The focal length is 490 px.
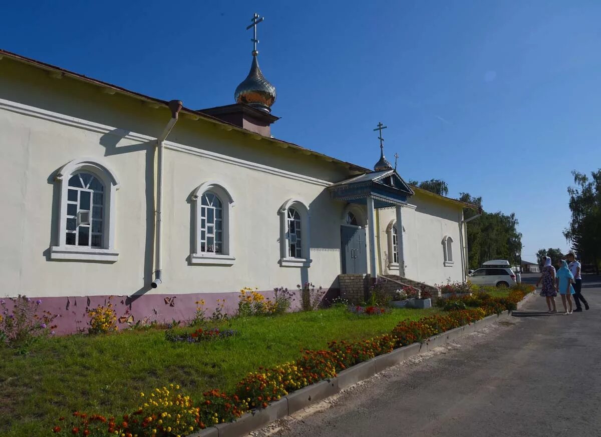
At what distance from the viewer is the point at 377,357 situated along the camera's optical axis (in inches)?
281

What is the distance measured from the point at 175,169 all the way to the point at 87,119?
2.10m

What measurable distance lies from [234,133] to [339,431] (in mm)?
8656

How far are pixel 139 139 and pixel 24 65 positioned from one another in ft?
7.89

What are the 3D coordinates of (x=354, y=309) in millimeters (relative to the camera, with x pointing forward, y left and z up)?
(12039, -1332, -2242)

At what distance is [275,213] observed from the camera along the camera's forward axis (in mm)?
13133

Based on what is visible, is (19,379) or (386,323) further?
(386,323)

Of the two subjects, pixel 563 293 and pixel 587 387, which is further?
pixel 563 293

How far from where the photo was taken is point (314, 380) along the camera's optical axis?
5.81 m

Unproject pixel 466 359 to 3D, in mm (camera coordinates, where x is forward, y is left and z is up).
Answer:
(8047, -2737, -2327)

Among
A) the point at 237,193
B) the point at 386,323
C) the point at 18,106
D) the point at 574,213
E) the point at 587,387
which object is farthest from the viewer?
the point at 574,213

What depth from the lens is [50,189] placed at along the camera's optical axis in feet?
27.8

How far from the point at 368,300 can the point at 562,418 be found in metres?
9.19

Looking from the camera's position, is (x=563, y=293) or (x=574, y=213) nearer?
(x=563, y=293)

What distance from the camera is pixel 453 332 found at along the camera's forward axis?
973 centimetres

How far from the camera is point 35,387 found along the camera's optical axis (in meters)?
5.13

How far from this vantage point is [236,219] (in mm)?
11914

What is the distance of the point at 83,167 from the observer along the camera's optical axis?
9.05 metres

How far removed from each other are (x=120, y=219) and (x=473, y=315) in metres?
7.98

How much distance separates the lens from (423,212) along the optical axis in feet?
68.6

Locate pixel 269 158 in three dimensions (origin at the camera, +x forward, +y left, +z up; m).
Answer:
(13.13, 0.83, 1.62)

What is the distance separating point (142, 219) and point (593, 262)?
198ft

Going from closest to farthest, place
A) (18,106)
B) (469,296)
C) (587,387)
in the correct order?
(587,387) → (18,106) → (469,296)
